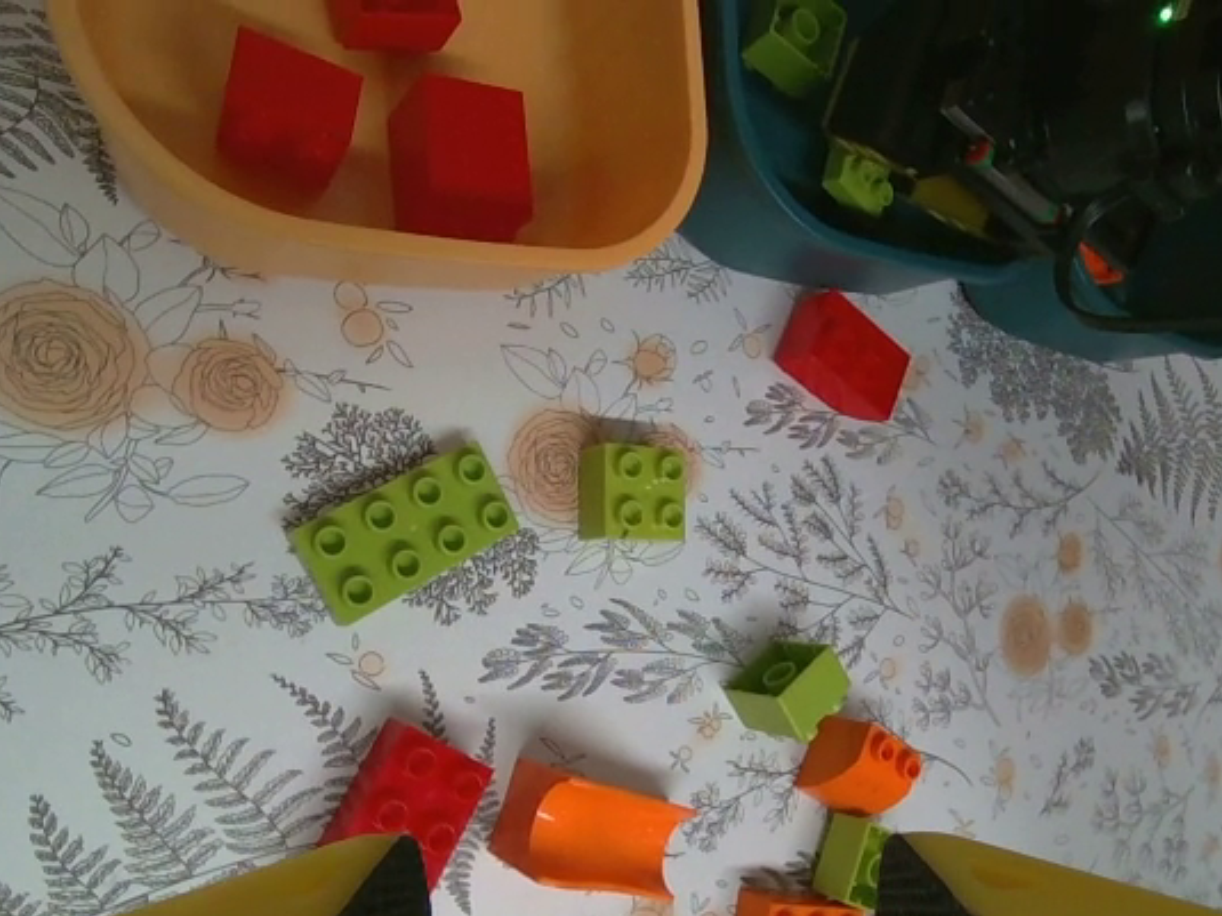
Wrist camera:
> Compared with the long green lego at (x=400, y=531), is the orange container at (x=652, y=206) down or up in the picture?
up
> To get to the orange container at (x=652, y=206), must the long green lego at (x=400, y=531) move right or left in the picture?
right
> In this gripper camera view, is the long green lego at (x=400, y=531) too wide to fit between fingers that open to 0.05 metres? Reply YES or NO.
NO
